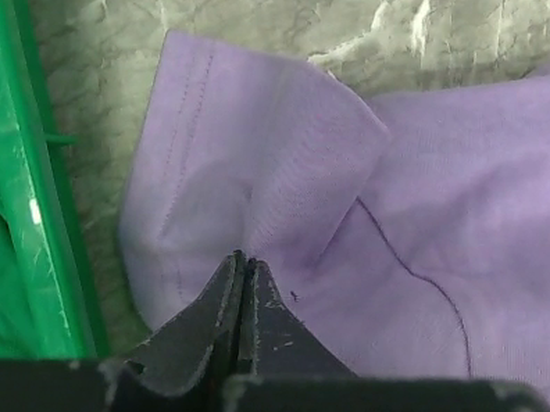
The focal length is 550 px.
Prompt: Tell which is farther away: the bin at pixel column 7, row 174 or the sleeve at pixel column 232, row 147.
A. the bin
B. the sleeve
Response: B.

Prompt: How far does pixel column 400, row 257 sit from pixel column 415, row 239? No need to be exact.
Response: 1cm

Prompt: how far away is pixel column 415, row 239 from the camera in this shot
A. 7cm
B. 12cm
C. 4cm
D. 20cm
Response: D.

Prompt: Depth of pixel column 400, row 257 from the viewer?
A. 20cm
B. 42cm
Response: A.

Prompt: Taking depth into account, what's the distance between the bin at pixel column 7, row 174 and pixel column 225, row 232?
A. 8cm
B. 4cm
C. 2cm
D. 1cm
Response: A.

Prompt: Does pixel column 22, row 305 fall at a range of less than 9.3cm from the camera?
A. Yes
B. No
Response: B.

